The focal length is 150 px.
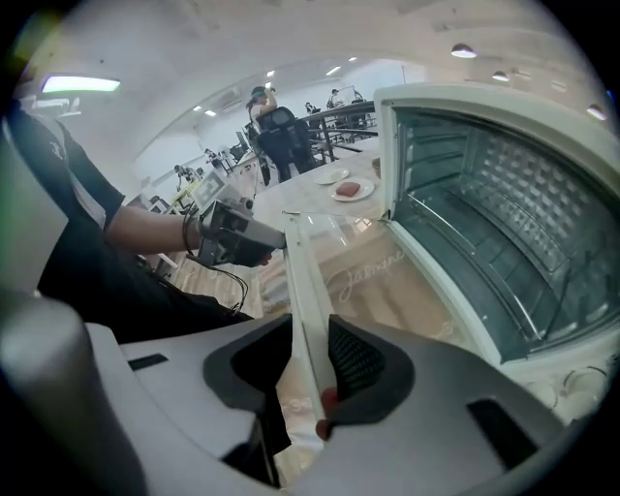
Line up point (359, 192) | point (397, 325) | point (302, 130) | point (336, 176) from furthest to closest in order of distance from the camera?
point (302, 130)
point (336, 176)
point (359, 192)
point (397, 325)

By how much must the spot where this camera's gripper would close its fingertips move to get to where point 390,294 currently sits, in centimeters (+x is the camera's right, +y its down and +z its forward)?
(14.0, 2.8, 11.4)

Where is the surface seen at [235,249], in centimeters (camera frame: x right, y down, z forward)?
(-11.6, 0.6, 20.9)

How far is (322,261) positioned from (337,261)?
0.033m

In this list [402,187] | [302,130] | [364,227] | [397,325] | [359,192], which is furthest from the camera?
[302,130]

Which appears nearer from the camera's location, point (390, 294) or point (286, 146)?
point (390, 294)

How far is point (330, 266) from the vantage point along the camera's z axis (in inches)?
11.44

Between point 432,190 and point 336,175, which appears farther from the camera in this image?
point 336,175

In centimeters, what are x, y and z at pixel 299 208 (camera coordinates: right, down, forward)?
(-4.0, -12.5, 48.7)

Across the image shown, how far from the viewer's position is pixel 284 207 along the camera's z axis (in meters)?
0.524

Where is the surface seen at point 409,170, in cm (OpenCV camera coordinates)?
(17.9, -13.7, 22.2)

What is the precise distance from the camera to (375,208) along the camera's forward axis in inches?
14.57

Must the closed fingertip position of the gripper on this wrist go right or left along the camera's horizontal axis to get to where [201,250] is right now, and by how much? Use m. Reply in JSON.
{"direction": "left", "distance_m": 0.162}

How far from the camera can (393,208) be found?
0.266 m

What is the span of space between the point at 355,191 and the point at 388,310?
354mm

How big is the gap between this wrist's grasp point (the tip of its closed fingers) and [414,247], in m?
0.233

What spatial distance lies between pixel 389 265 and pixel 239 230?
0.264m

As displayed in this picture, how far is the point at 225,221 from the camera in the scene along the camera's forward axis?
19.2cm

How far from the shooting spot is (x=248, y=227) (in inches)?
8.18

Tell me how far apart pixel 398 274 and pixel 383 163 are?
0.658 feet

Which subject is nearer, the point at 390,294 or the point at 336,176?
the point at 390,294

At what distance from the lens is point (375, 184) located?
0.443m

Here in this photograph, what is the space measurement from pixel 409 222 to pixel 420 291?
147 millimetres

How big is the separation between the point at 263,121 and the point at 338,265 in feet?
4.144

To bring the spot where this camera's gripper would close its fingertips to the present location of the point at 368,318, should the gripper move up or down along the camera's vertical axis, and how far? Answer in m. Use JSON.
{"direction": "down", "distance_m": 0.062}

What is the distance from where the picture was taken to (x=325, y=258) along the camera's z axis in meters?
0.307

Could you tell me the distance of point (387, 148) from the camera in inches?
7.96
